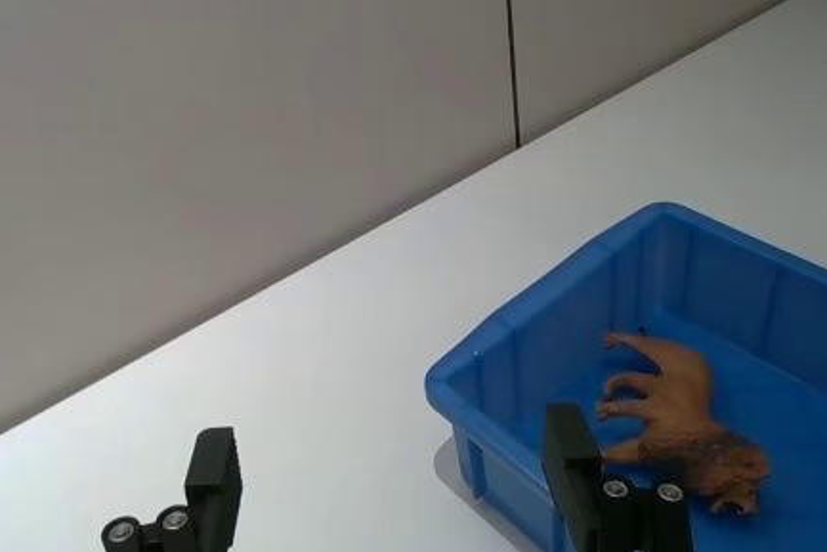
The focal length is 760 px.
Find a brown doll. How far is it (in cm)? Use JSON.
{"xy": [720, 467], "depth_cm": 30.7}
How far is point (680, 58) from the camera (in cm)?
67.7
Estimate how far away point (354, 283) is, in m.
0.48
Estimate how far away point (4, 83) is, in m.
0.36
